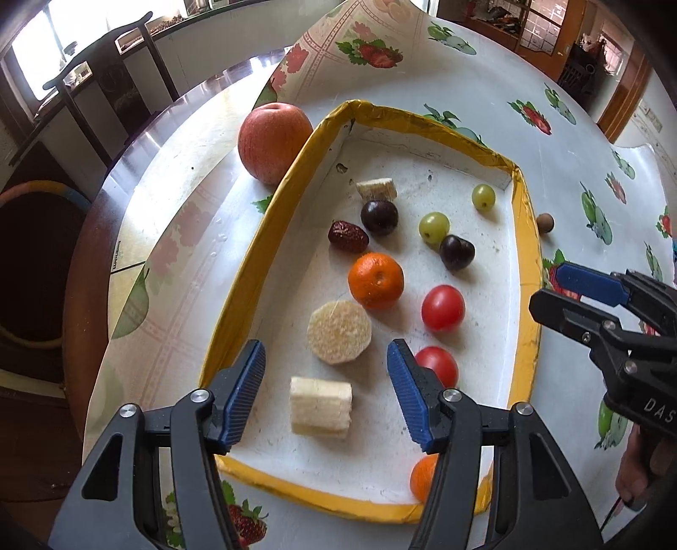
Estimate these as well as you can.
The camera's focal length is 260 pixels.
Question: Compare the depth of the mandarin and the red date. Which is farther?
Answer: Of the pair the mandarin and the red date, the one farther out is the red date.

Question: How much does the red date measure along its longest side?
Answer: In the real world, the longest dimension of the red date is about 3.0 cm.

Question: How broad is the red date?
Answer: In reality, the red date is 2.1 cm wide.

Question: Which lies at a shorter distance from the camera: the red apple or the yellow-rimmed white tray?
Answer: In the depth comparison of the red apple and the yellow-rimmed white tray, the closer one is the yellow-rimmed white tray.

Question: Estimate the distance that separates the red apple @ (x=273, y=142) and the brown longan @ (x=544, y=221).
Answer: The actual distance between the red apple and the brown longan is close to 26.6 cm.

